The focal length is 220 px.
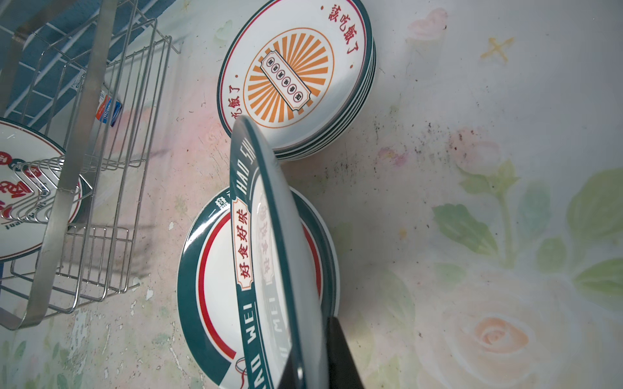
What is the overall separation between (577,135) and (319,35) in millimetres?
237

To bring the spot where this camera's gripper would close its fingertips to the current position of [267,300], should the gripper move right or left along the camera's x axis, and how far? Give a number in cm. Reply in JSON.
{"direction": "left", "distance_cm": 3.6}

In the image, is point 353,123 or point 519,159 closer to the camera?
point 519,159

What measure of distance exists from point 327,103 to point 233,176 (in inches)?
4.41

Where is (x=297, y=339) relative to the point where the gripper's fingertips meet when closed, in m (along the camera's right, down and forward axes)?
(-0.005, -0.014, -0.031)

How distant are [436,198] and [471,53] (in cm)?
13.1

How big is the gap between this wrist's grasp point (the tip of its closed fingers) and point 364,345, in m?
0.130

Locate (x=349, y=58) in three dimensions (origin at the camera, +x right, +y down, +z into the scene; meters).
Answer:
(0.032, -0.131, 0.211)

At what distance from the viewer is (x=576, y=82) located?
0.171m

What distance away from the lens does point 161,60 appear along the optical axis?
39.5 cm

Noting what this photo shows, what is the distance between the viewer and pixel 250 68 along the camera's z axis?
0.861 ft

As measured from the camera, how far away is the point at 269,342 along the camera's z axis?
16.1 cm

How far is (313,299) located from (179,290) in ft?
0.830

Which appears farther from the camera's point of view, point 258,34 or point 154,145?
point 154,145

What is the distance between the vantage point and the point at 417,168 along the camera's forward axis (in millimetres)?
204

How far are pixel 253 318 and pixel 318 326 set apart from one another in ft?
0.434

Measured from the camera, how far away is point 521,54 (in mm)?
188

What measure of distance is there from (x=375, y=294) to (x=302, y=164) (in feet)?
0.482

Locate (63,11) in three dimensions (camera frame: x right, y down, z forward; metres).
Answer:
(-0.471, -0.336, 0.411)

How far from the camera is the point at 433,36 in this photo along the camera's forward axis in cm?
21.8

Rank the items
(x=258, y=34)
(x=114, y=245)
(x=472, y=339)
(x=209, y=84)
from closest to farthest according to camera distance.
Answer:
(x=472, y=339)
(x=258, y=34)
(x=209, y=84)
(x=114, y=245)

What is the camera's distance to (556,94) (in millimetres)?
174

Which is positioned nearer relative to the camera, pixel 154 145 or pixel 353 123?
pixel 353 123

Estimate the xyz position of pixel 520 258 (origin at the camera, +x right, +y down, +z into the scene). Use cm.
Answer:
(15.5, 3.8, 16.6)

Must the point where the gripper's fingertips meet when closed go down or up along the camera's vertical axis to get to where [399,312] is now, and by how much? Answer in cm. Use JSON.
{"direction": "down", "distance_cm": 3.7}

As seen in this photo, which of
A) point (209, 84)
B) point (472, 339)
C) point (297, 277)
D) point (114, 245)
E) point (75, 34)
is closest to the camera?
point (297, 277)

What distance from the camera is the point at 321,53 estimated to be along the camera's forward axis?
22.9cm
